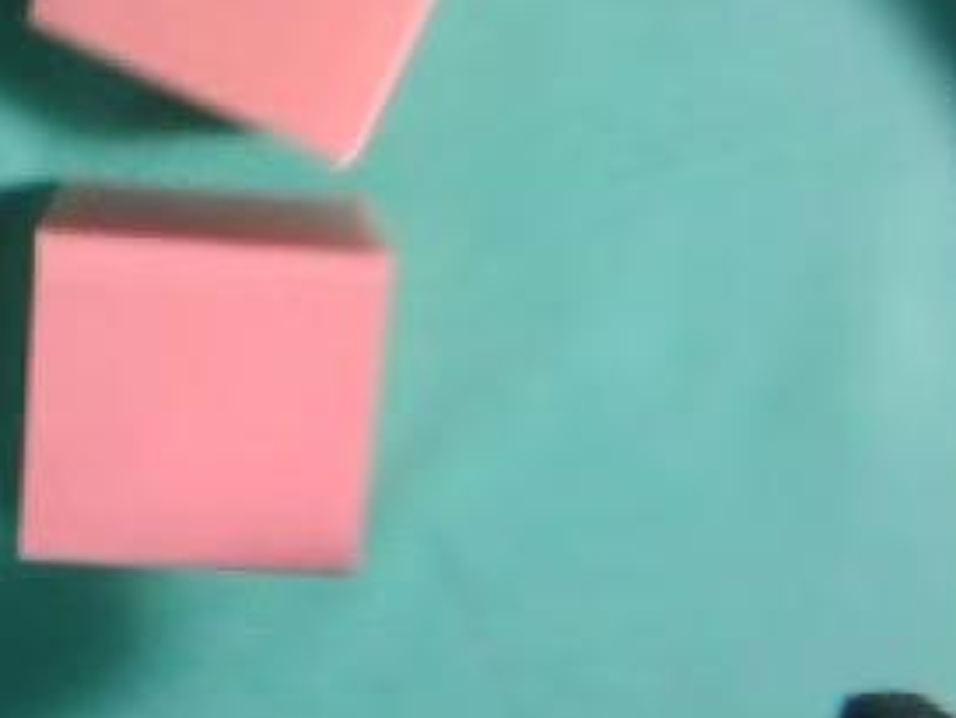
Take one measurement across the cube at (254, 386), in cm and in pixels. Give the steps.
Physical span ≈ 3.3 cm
Edges: (24, 368), (380, 396)
Span in pixels = sqrt((380 - 24)^2 + (396 - 368)^2) = 357 px
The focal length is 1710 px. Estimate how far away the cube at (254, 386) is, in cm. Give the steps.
Depth = focal length * physical span / span in pixels = 1710 * 3.3 / 357 = 15.8 cm
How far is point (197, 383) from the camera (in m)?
0.16
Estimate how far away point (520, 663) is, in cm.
20.0
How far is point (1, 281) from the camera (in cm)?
18.5
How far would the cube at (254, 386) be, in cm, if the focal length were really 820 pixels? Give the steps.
Depth = focal length * physical span / span in pixels = 820 * 3.3 / 357 = 7.6 cm
